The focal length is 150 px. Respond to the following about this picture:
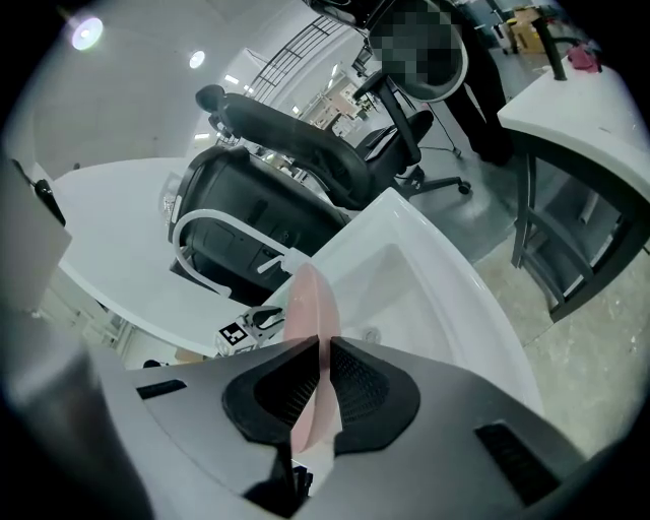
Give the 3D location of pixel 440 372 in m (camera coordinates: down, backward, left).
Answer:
(0.050, -0.050, -0.051)

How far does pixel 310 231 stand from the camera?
0.676 metres

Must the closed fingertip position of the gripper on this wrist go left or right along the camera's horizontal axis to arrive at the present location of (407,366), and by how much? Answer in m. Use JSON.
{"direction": "right", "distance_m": 0.046}

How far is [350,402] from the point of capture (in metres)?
0.074

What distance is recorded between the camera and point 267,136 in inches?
17.42

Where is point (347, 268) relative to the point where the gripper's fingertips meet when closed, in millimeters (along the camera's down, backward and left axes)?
(-36, -244, -56)

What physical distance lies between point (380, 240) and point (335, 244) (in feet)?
0.401

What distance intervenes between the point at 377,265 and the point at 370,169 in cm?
37.4

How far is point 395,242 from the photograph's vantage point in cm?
26.9

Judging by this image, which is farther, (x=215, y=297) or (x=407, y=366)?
(x=215, y=297)

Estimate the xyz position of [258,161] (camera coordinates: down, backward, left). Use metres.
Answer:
(-0.443, -0.579, 0.303)

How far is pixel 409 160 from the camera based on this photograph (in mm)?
494

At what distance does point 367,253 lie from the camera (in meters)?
0.319

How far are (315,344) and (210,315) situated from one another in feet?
2.108

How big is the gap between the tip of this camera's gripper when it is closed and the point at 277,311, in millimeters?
357

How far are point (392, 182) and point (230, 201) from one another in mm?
656

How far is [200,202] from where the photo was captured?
1.626 ft

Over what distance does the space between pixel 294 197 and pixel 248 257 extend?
1.186ft

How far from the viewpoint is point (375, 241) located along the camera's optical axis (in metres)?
0.309

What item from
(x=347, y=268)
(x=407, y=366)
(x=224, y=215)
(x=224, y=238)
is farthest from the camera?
(x=224, y=238)

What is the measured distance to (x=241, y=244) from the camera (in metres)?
0.654

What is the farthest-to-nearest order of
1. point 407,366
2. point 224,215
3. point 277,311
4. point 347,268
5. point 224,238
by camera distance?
point 224,238
point 277,311
point 347,268
point 224,215
point 407,366

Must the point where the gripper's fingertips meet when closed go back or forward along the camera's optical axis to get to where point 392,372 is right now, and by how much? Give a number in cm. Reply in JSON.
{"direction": "back", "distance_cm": 5.0}

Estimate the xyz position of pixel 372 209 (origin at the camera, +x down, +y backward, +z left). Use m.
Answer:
(-0.118, -0.333, -0.105)

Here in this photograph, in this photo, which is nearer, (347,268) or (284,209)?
(347,268)

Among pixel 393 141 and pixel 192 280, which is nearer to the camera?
pixel 393 141

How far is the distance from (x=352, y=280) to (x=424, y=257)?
169 mm
